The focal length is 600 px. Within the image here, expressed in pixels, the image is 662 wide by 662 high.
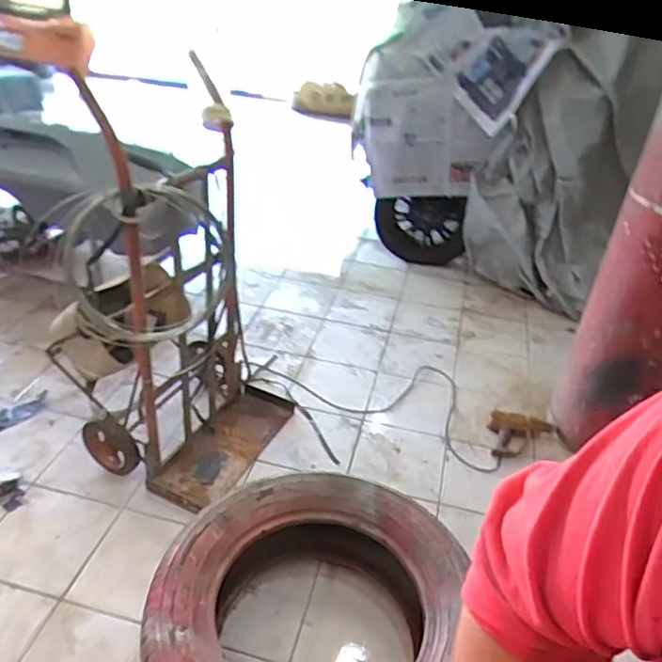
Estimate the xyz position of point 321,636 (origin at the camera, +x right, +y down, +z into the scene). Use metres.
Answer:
(-0.024, 0.746, 1.461)

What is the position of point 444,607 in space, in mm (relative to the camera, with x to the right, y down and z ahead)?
(240, 587, 1267)

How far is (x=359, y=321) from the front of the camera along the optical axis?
2.631m

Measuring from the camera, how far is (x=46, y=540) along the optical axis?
1.680 m

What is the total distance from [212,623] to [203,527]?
0.722ft

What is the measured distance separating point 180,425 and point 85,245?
37.95 inches

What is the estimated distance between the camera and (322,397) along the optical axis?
2.221 m

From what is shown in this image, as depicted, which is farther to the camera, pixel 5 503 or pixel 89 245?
pixel 89 245

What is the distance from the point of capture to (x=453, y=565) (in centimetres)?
133.4

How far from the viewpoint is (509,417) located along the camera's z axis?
2.132 metres

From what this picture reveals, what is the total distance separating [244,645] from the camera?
4.692 feet

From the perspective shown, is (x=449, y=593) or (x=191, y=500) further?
(x=191, y=500)

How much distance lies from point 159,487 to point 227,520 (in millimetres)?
433

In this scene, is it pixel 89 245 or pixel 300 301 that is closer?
pixel 89 245

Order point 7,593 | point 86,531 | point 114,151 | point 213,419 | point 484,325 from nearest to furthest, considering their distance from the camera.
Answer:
point 114,151, point 7,593, point 86,531, point 213,419, point 484,325

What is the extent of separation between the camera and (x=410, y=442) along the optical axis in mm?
2016

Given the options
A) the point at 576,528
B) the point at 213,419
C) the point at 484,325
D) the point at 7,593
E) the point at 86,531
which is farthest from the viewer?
the point at 484,325

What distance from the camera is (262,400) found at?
2141 millimetres

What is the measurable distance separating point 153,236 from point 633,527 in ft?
7.177

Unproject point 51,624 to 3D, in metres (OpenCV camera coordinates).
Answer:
(-0.665, 0.699, 1.422)

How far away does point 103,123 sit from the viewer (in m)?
1.240

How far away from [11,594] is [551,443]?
168.8 cm

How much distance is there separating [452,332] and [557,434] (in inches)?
29.32
